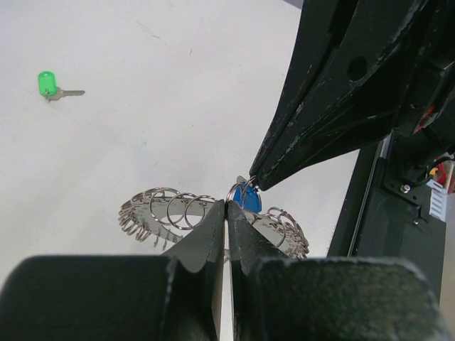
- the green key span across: 0.024 m.
